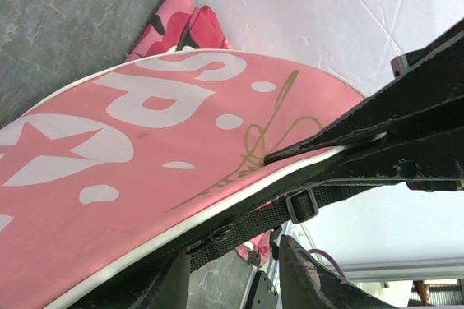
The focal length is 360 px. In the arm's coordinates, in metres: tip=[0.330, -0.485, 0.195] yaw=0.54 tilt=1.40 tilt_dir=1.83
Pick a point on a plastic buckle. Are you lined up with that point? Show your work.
Plastic buckle: pixel (301, 204)
Going straight down, the gripper lands at: (8, 277)
Gap right in the picture ≈ 0.084 m
Gap up in the picture ≈ 0.042 m
Picture right, in the arm's axes = (cos(yaw), sin(yaw)) = (cos(0.54), sin(0.54)) = (0.858, 0.514)
Picture up, in the arm's axes = (-sin(yaw), cos(yaw)) = (-0.514, 0.858)
Move = gap right · picture right + gap up · picture up = 0.084 · (0.858, 0.514) + 0.042 · (-0.514, 0.858) = (0.050, 0.079) m
New position = tip + move = (0.330, -0.485) + (0.050, 0.079) = (0.380, -0.406) m
Length of the move = √(0.050² + 0.079²) = 0.093 m
Lined up (within 0.02 m)? 0.093 ≥ 0.02, so no
